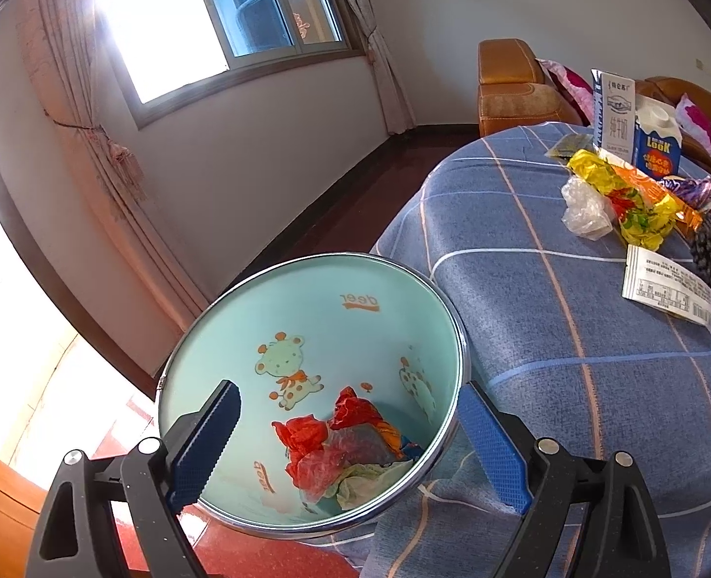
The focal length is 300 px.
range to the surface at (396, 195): 173cm
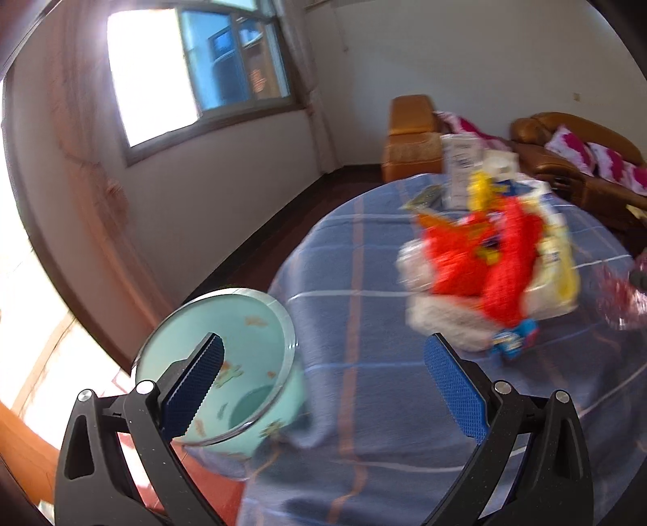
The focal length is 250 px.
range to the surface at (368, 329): 22cm
